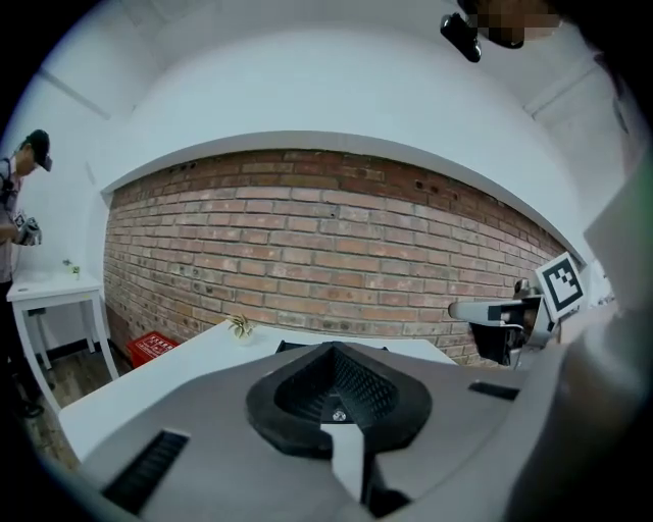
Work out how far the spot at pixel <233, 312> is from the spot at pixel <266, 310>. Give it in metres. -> 0.150 metres.
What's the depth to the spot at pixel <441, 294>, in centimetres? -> 53.3 centimetres.
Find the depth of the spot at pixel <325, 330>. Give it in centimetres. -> 53.6 centimetres.
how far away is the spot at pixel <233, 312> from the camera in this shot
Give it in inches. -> 21.2 inches.
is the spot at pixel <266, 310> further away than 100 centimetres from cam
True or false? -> False.
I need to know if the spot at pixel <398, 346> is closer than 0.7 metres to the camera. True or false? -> True.
